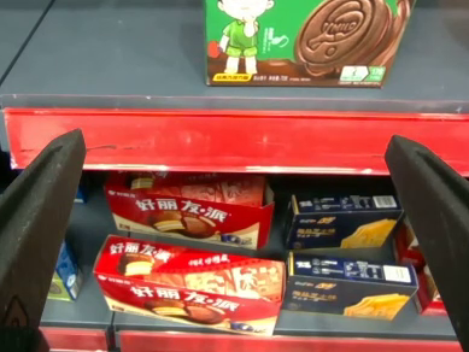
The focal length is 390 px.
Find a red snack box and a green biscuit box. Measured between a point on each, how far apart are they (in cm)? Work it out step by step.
Red snack box: pixel (186, 285), depth ≈ 47.6 cm
Green biscuit box: pixel (310, 0), depth ≈ 20.7 cm
Difference across the image ≈ 25.3 cm
Depth difference = 47.6 - 20.7 = 26.9 cm
Total distance = √(difference across the image² + depth difference²) = √(25.3² + 26.9²) = 36.9 cm
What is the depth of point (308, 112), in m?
0.24
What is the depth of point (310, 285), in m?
0.48
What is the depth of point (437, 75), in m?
0.25
